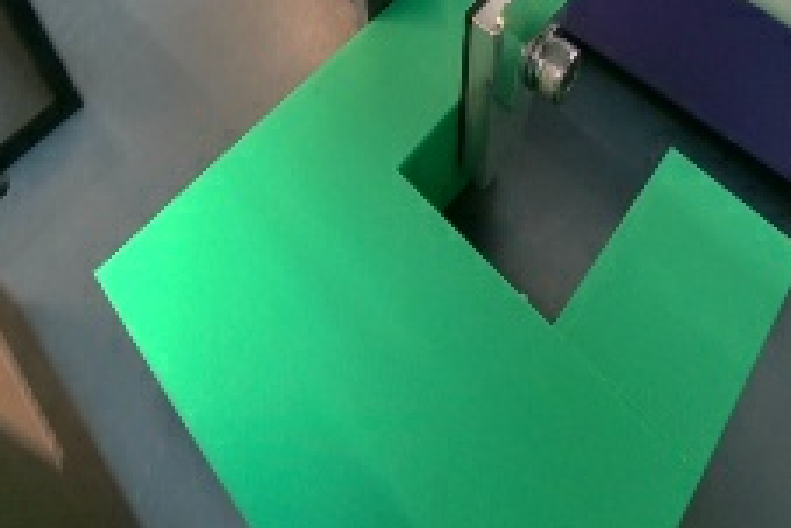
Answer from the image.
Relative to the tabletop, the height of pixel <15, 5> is 0.033 m.
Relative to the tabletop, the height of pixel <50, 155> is 0.000 m.
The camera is 0.130 m above the tabletop.
